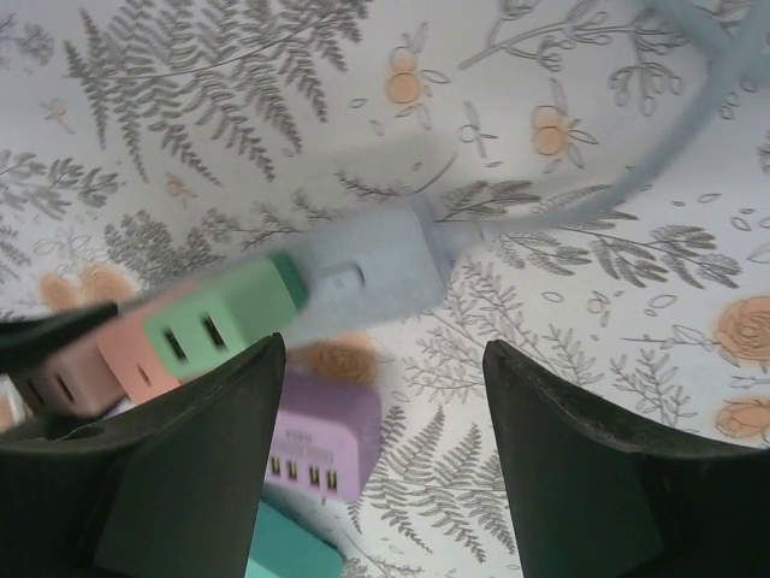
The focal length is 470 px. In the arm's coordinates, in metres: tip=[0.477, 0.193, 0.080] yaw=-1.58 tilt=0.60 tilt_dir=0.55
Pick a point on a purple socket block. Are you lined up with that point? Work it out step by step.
Purple socket block: at (327, 436)
Spot straight below the gripper: (417, 301)
Offset right in the image: about -0.039 m
Offset up in the image: about -0.072 m
Image right, in the arm's axes = (cos(yaw), sin(yaw)) = (cos(-1.58), sin(-1.58)) = (-0.009, -1.000)
Image up, in the arm's axes = (-sin(yaw), cos(yaw)) = (1.000, -0.009)
Move = offset right * image right + offset up * image up = -0.039 * (-0.009, -1.000) + (-0.072) * (1.000, -0.009) = (-0.072, 0.040) m
Goal = tip + move = (0.477, 0.193) + (-0.072, 0.040) = (0.405, 0.233) m
Length of the move = sqrt((-0.072)^2 + 0.040^2) = 0.082 m
Lined up (within 0.02 m)? 0.082 >= 0.02, so no
